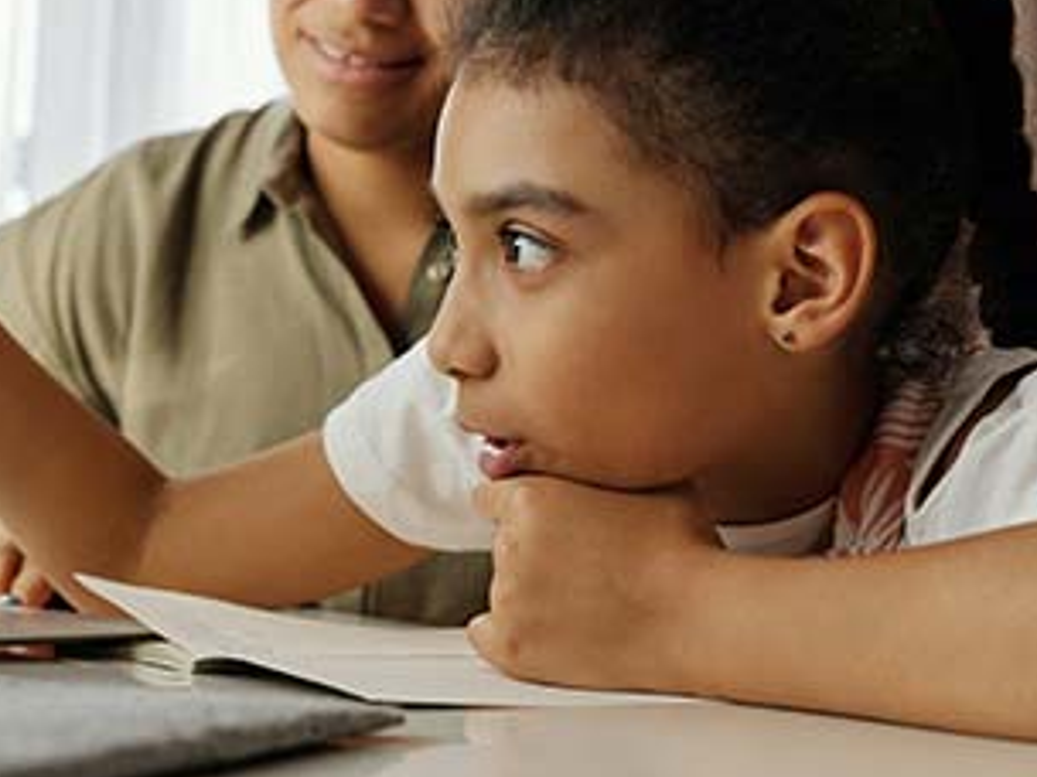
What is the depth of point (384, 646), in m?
0.760
